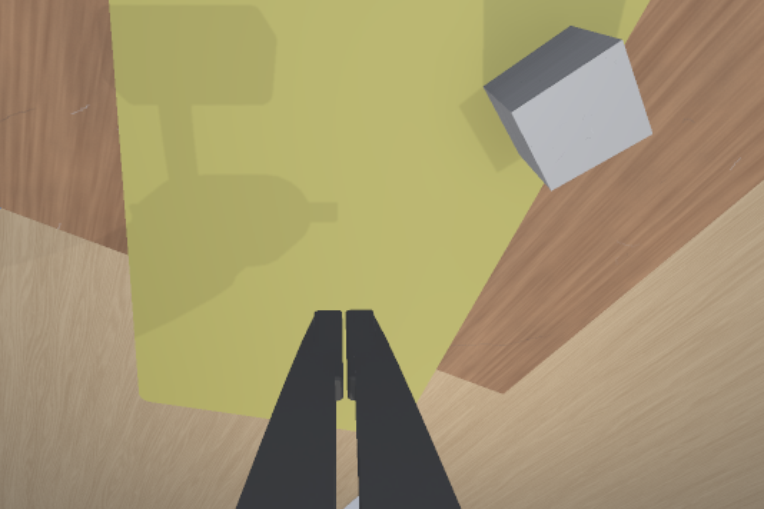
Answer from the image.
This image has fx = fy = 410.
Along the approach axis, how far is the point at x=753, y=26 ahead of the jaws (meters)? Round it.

About 0.15 m, forward only.

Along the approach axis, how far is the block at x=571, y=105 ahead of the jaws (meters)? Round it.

About 0.11 m, forward only.

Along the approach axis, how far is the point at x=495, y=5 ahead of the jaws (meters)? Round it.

About 0.16 m, forward only.

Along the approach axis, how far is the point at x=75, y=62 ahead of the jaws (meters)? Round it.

About 0.16 m, forward only.

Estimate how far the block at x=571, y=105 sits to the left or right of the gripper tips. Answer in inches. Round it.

Probably 4 in to the right.

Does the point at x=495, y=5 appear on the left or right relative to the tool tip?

It's right for the point at x=495, y=5.

